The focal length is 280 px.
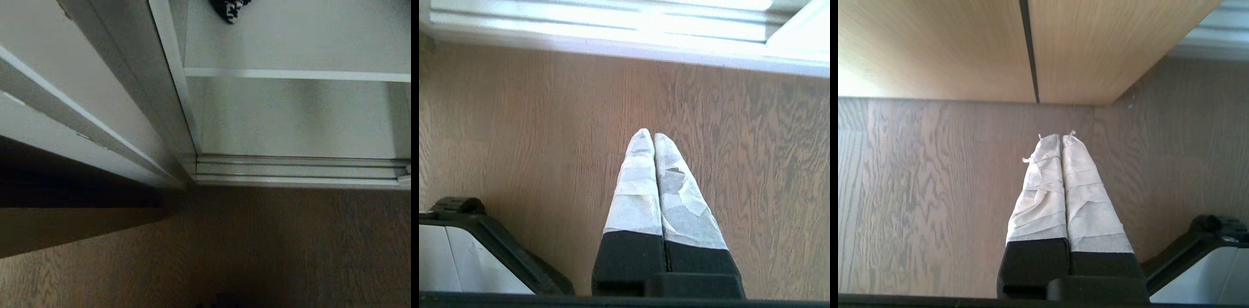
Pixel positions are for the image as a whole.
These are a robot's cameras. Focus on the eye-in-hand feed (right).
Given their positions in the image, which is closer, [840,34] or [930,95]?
[840,34]

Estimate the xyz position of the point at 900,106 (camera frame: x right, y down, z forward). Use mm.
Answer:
(-337, -112, 642)

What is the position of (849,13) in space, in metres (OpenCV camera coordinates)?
(-0.175, -0.127, 0.243)

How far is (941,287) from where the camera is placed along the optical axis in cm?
62.2

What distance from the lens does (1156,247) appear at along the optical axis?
629mm

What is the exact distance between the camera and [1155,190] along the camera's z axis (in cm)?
63.6

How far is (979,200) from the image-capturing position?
63.3cm

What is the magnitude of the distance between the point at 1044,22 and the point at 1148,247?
1.805 ft

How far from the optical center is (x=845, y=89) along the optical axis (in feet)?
1.83

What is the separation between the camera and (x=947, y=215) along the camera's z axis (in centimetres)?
63.2

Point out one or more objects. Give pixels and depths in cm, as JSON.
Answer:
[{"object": "wood floor", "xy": [885, 193], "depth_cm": 63.5}, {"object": "wood-grain door", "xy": [1070, 50], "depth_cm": 31.7}]

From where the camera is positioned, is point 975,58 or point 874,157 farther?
point 874,157

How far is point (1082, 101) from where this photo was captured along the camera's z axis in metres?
0.60

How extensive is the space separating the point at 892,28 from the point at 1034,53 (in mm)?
151

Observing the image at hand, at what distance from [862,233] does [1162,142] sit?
0.73 meters

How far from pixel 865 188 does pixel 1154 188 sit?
2.207 feet

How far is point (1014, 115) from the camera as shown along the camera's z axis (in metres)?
0.64

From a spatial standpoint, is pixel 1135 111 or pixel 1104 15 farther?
pixel 1135 111
